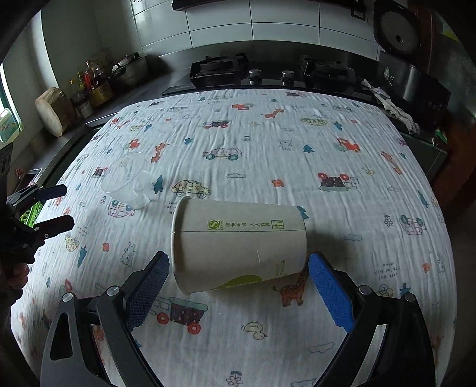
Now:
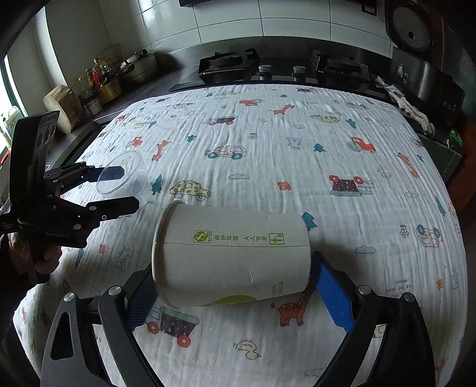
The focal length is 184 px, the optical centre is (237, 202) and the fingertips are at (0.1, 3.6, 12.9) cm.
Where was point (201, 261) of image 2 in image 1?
[215, 245]
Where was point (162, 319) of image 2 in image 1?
[172, 309]
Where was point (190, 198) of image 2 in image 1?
[192, 196]
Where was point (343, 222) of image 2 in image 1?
[331, 213]
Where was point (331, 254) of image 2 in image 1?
[322, 242]
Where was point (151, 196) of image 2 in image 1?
[154, 195]
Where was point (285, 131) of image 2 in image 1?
[276, 134]
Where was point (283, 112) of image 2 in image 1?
[274, 116]
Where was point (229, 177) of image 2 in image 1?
[227, 176]
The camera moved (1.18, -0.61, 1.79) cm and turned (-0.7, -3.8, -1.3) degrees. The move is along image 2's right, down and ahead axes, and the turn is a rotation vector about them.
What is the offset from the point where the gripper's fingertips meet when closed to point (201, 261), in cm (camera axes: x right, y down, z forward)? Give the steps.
In image 1: (215, 245)
Lens distortion: too large to triangulate
Depth by eye ≈ 8.7 cm
Right of the camera ≈ -1.8 cm
Down from the camera ≈ 2.9 cm
From the fingertips = (right, down, depth) − fingertips = (-1.8, 2.9, 8.7) − (0.1, 3.6, 12.9) = (-1.9, -0.7, -4.2) cm
Would the fingertips close on that exact spot? maybe
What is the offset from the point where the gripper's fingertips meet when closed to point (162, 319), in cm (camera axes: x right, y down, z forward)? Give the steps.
In image 1: (172, 309)
Lens distortion: too large to triangulate
Depth by eye ≈ 12.0 cm
Right of the camera ≈ -6.2 cm
Down from the camera ≈ 9.7 cm
From the fingertips = (right, down, depth) − fingertips = (-6.2, 9.7, 12.0) − (0.1, 3.6, 12.9) = (-6.3, 6.1, -0.9) cm
Would the fingertips close on that exact spot? no
